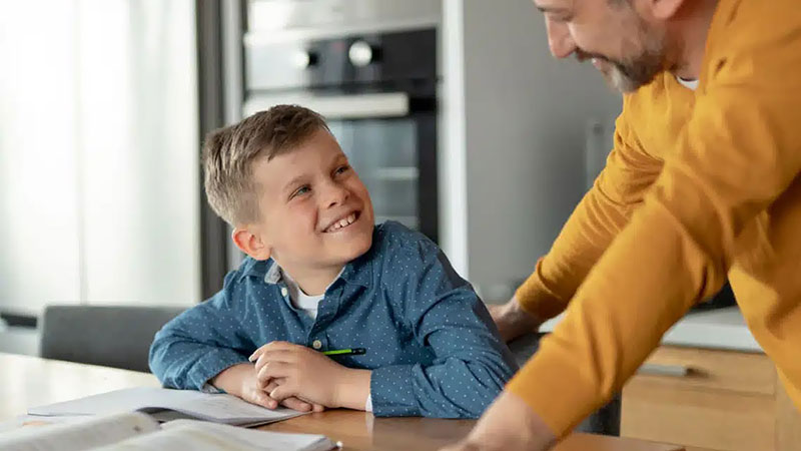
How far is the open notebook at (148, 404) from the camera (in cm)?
125.1
